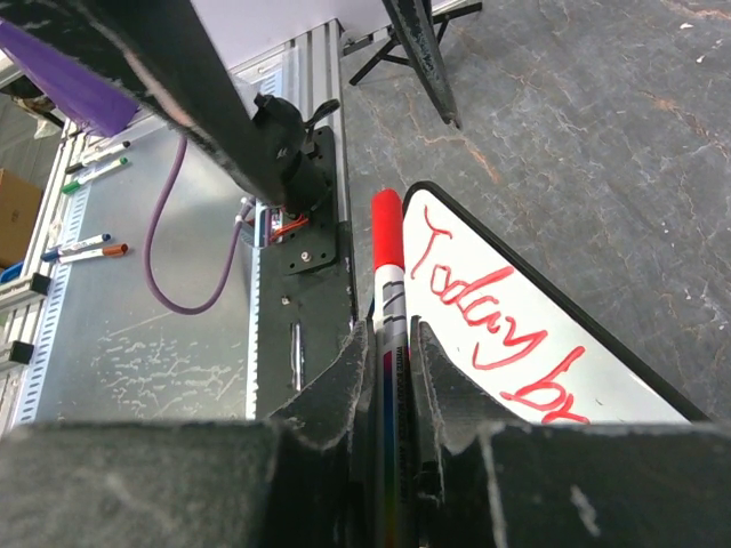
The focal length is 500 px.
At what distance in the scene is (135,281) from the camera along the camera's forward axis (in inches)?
27.14

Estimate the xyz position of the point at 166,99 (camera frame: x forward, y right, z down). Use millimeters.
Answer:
(136, -53, -47)

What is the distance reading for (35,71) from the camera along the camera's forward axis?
2.519 feet

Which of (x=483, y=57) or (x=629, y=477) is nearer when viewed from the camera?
(x=629, y=477)

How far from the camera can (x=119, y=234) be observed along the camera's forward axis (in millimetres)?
752

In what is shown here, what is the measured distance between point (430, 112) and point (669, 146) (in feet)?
0.845

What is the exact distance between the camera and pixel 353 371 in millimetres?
97

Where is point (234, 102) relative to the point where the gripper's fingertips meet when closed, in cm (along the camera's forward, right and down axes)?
(1.5, -5.2, -7.3)

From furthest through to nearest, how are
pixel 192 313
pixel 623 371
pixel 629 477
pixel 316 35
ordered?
pixel 316 35 > pixel 192 313 > pixel 623 371 > pixel 629 477

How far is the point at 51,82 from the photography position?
784mm

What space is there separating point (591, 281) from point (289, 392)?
30.4 centimetres

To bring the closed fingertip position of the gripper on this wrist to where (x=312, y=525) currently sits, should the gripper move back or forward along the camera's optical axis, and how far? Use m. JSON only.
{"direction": "back", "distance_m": 0.112}

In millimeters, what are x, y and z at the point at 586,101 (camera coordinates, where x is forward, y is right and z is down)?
(480, 222, -174)

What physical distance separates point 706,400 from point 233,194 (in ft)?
1.876

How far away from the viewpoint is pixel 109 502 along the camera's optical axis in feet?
0.102

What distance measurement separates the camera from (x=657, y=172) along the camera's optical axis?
0.417m

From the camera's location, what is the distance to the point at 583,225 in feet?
1.410

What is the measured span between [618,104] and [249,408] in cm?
47.6

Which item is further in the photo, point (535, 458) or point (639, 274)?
point (639, 274)

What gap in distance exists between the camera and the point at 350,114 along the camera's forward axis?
2.075 ft

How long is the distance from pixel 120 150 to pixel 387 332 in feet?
2.830

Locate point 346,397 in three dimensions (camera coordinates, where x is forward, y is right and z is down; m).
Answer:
(0.084, -0.003, 0.021)

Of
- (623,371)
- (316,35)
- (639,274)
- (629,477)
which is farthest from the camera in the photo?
(316,35)

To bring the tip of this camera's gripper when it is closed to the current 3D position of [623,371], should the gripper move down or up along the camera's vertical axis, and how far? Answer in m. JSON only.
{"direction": "down", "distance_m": 0.030}

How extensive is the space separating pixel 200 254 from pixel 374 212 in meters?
0.508

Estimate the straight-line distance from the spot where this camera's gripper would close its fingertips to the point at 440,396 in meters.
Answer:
0.066

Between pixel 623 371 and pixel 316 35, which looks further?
pixel 316 35
